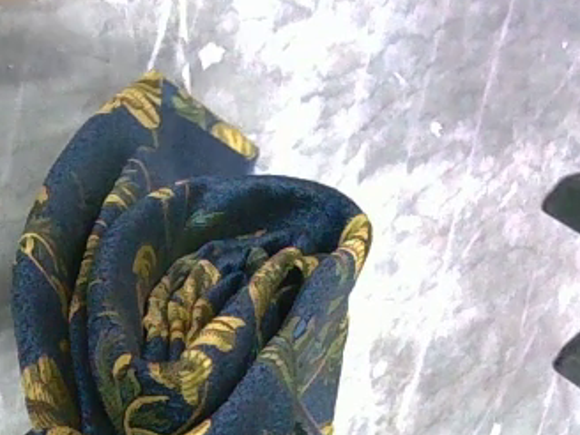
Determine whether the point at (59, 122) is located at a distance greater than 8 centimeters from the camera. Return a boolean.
True
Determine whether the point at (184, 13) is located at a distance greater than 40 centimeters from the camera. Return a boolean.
False
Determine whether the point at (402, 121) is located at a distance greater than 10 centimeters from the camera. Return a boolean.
True
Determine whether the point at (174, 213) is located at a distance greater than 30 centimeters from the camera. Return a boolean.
False
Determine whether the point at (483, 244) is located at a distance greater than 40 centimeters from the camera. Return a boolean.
False
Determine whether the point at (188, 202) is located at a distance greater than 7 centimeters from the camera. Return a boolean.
True
